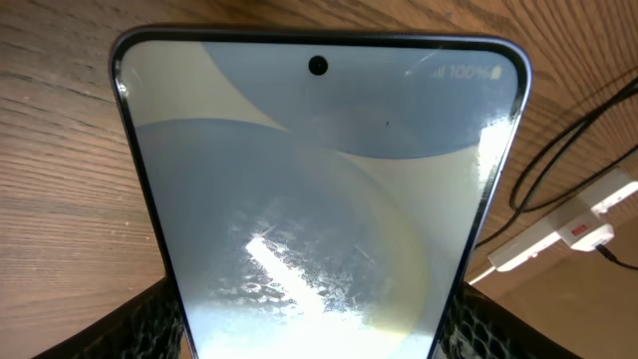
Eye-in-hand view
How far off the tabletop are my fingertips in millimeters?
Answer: 99
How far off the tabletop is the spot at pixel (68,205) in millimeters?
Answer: 0
